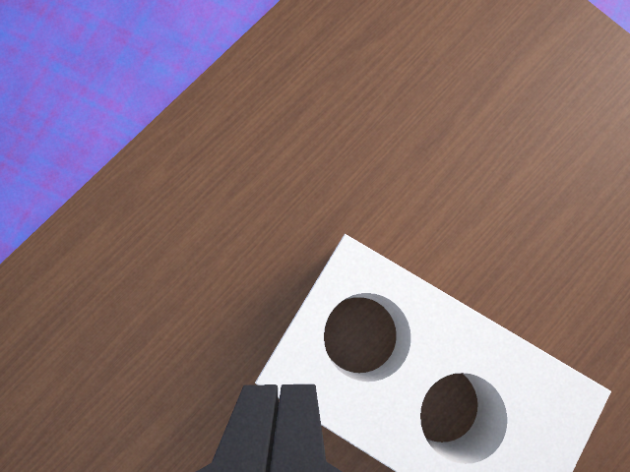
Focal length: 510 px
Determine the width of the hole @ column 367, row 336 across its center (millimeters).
36 mm

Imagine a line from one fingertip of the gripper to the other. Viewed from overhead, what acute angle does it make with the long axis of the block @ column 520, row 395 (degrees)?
32 degrees

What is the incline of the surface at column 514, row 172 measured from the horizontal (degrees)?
0 degrees

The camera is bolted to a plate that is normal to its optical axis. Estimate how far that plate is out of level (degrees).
10 degrees

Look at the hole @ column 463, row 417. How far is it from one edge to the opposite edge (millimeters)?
35 mm

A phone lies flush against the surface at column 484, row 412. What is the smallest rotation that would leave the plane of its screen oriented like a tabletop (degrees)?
90 degrees

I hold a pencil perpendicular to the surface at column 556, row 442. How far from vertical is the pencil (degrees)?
0 degrees

